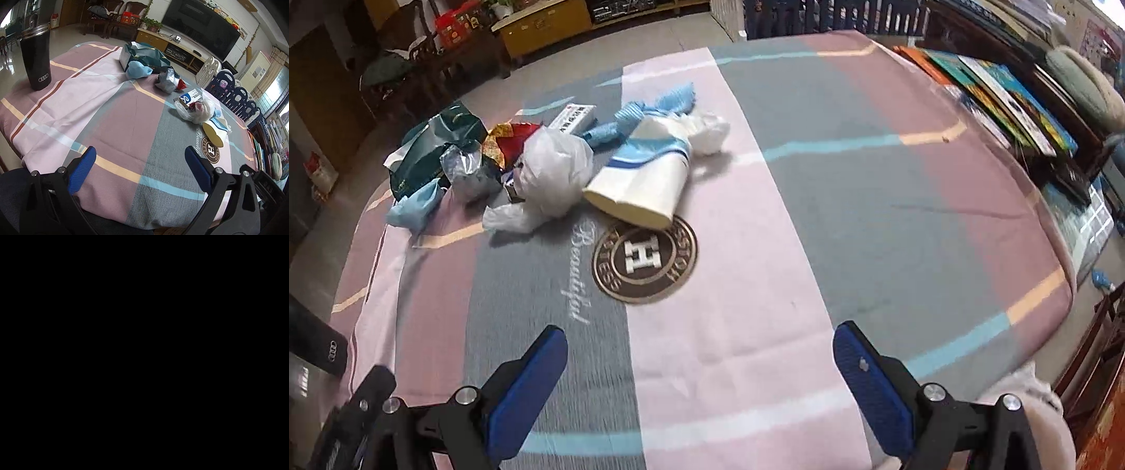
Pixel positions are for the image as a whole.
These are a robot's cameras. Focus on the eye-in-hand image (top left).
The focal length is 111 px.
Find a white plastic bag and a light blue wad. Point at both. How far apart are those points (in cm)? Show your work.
White plastic bag: pixel (196, 111), depth: about 25.6 cm
Light blue wad: pixel (138, 71), depth: about 26.3 cm
Offset across the image: about 18.0 cm
Depth offset = 26.3 - 25.6 = 0.7 cm
Total distance = sqrt(offset across the image^2 + depth offset^2) = sqrt(18.0^2 + 0.7^2) = 18.0 cm
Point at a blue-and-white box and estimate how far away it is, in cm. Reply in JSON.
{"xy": [191, 95], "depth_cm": 33.4}
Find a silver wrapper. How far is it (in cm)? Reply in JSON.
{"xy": [166, 81], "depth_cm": 28.6}
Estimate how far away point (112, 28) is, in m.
1.801
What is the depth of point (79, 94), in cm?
21.6
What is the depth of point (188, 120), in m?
0.280
